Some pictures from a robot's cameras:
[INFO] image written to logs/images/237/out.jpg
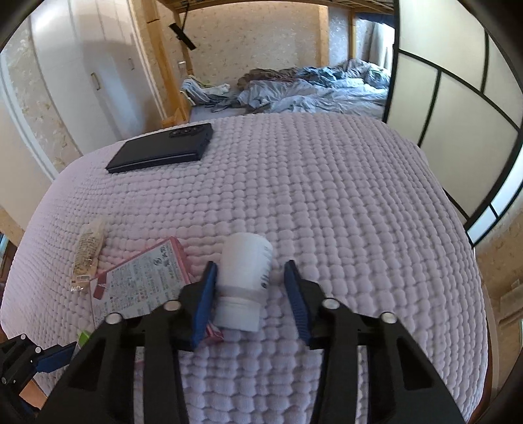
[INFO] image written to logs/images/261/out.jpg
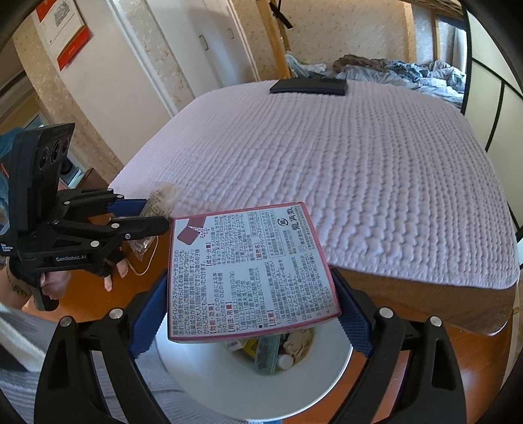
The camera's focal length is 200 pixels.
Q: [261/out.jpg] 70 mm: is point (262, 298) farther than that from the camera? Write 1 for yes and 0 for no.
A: 1
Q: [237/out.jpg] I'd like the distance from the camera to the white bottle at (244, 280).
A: 99 mm
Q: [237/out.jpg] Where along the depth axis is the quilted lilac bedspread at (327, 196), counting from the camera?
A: 171 mm
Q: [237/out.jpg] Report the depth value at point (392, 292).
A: 111 mm
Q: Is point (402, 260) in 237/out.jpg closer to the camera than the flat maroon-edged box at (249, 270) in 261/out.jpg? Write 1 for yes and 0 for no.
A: 0
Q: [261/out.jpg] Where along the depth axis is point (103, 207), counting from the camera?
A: 171 mm
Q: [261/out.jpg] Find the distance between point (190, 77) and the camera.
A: 888 mm
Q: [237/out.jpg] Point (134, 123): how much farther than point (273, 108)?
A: 426 mm
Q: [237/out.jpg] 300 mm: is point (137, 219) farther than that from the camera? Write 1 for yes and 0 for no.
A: 0
